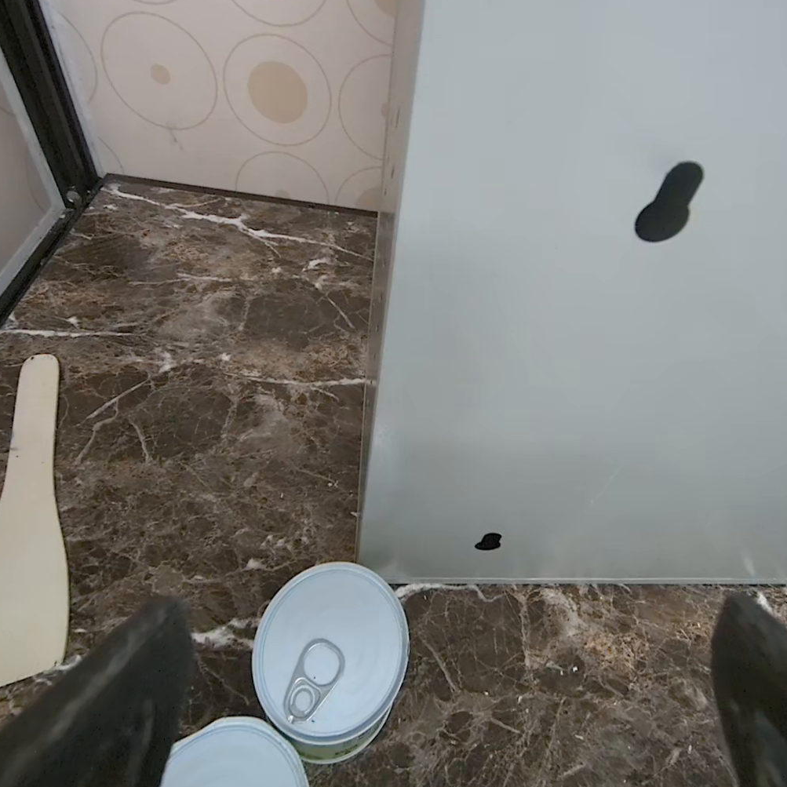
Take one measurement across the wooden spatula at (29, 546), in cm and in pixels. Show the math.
Physical span ≈ 17.7 cm
Endpoints: (5, 683), (58, 387)
Span in pixels = √((58 - 5)² + (683 - 387)²) = 301 px
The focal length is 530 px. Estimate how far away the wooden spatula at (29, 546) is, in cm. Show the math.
Depth = focal length · physical span / span in pixels = 530 · 17.7 / 301 = 31.2 cm
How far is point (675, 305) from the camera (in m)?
0.172
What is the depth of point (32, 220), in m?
0.531
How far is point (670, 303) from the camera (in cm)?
17.1
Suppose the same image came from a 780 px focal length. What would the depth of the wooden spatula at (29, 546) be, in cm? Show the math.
Depth = focal length · physical span / span in pixels = 780 · 17.7 / 301 = 45.9 cm
